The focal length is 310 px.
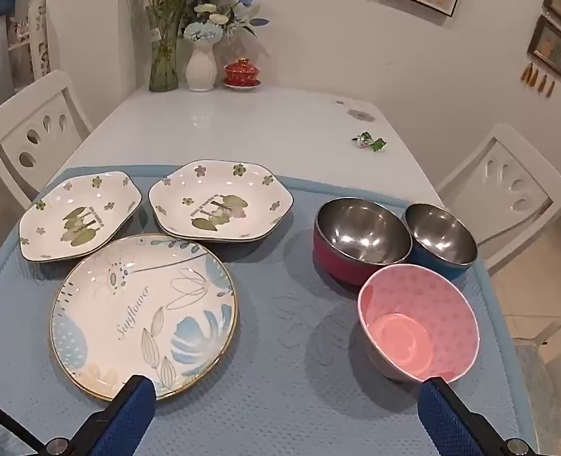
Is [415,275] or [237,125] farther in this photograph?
[237,125]

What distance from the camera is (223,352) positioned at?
25.4 cm

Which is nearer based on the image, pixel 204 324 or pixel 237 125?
pixel 204 324

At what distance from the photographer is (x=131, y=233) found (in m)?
0.382

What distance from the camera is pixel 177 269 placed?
341mm

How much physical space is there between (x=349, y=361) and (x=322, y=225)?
0.533ft

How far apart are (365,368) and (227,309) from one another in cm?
15.5

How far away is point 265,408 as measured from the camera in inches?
9.67

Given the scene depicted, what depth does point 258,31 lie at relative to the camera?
83.8cm

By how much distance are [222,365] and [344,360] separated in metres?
0.124

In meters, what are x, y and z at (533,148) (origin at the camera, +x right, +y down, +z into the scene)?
(0.654, -0.253, 0.610)

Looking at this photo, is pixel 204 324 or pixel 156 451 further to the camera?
pixel 204 324

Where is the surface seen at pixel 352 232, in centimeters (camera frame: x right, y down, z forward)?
(9.1, 0.4, 39.1)

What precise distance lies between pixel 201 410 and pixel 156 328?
95 mm

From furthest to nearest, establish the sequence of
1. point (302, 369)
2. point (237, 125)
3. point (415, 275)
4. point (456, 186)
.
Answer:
point (456, 186) → point (237, 125) → point (415, 275) → point (302, 369)

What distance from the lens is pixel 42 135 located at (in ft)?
1.768

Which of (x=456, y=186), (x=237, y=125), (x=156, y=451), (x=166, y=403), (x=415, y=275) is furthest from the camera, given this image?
(x=456, y=186)

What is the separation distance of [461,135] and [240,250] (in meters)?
1.086

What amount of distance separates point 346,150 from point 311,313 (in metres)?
0.444

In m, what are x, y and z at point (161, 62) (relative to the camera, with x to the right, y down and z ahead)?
(-0.346, -0.513, 0.795)

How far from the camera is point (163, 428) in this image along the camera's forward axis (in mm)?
216

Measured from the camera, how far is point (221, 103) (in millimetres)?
787

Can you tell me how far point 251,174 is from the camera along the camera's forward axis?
18.73 inches
